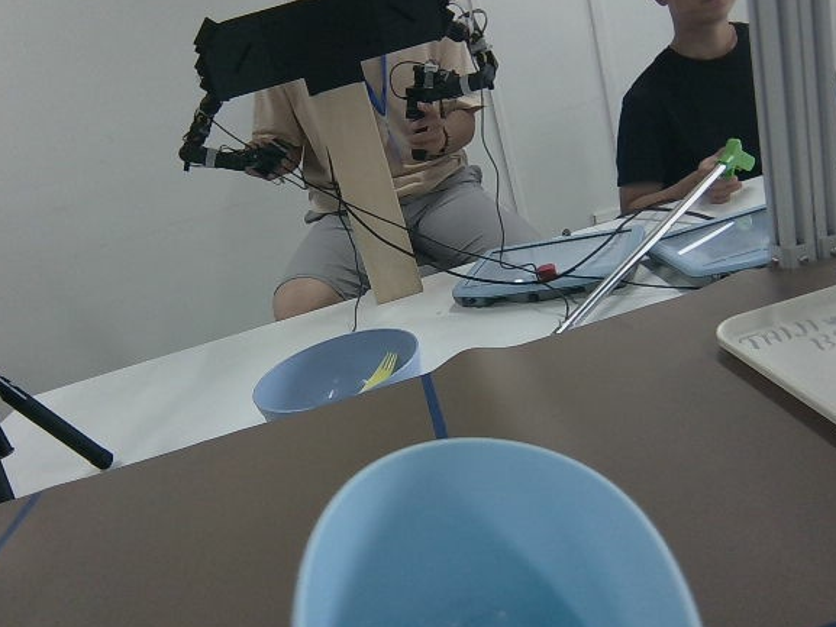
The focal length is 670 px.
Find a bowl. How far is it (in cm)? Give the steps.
Location: (326, 372)
Opposite edges: (253, 395), (417, 343)
Span in pixels = sqrt((417 - 253)^2 + (395 - 343)^2) = 172 px
Actual span: about 19.5 cm
Distance = focal length * actual span / span in pixels = 670 * 19.5 / 172 = 76.0 cm
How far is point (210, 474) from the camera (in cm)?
59.7
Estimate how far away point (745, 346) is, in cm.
54.2
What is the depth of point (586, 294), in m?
1.001
